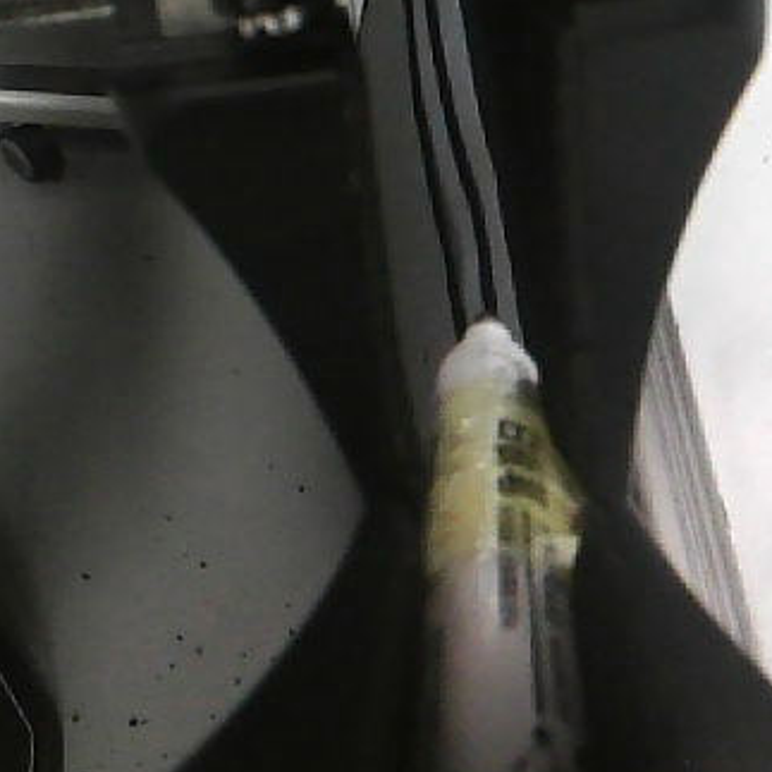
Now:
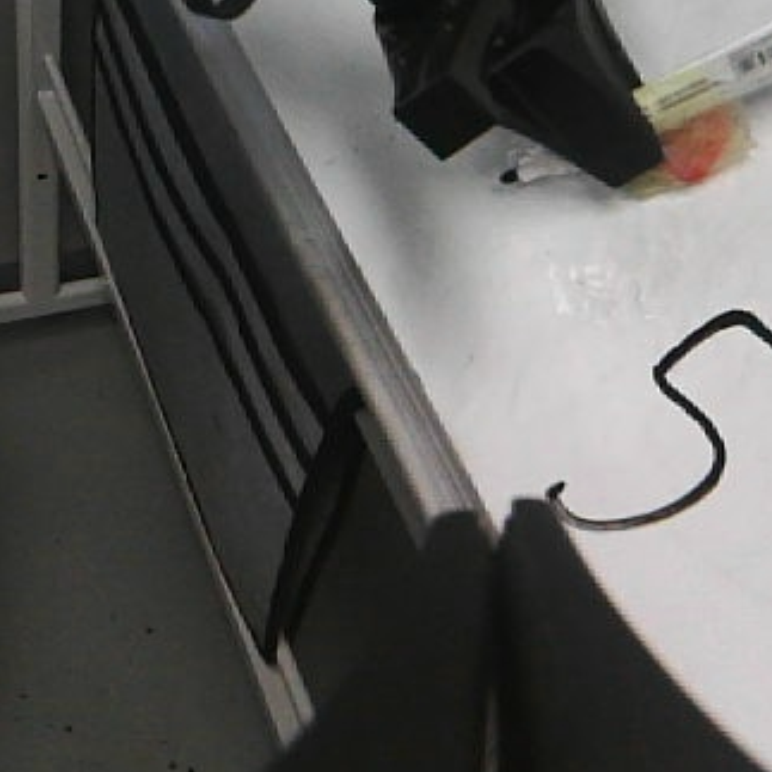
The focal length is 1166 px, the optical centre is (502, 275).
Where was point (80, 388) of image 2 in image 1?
hidden
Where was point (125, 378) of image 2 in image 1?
hidden
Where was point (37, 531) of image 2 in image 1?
[216, 358]
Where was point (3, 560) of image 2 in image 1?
[179, 377]
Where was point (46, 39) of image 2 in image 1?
out of view
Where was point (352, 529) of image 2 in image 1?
hidden
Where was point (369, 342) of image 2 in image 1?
[669, 438]
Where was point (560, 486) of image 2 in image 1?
out of view
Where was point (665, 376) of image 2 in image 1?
out of view
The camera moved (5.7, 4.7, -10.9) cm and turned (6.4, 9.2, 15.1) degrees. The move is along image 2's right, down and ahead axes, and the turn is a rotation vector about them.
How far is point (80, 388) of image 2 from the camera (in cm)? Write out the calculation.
Same point in image 1: hidden, so can't triangulate
Depth ≈ 134.1 cm
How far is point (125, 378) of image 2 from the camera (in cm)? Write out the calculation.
Same point in image 1: hidden, so can't triangulate
Depth ≈ 134.3 cm
